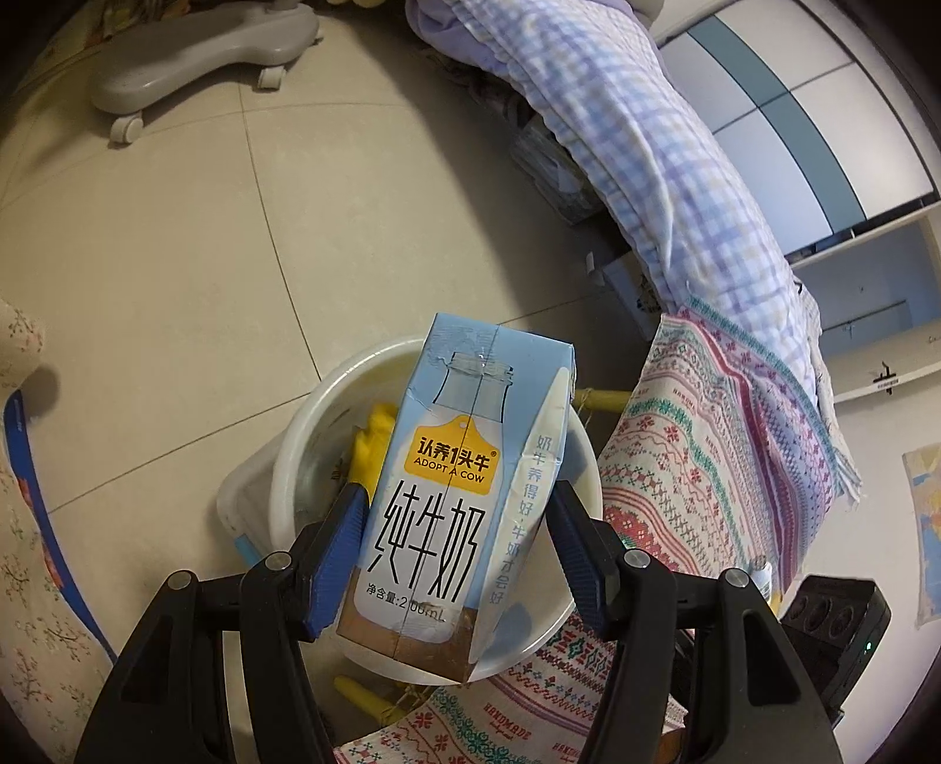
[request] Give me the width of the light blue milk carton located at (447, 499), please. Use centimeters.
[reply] About 4.9 cm
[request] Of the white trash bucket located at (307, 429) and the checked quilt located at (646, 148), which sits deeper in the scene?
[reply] The checked quilt
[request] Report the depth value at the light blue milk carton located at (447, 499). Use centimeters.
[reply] About 10.2 cm
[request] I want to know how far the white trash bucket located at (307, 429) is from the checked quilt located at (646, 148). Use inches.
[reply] About 21.5 in
